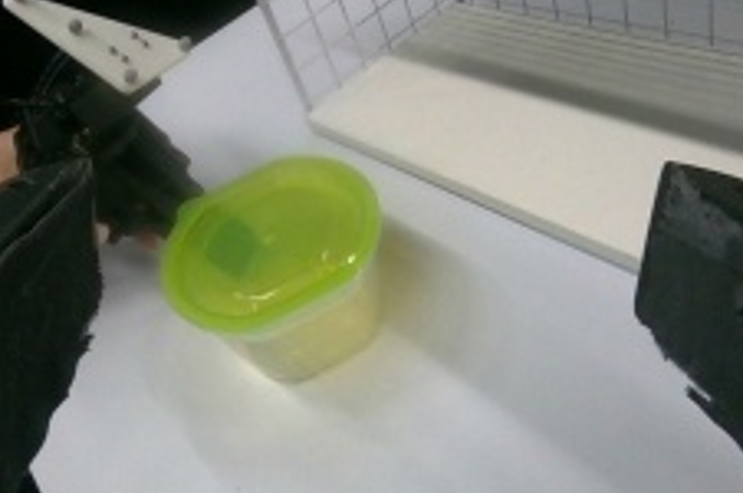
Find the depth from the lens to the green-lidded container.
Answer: It's 13.0 in away.
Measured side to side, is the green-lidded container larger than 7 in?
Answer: nope
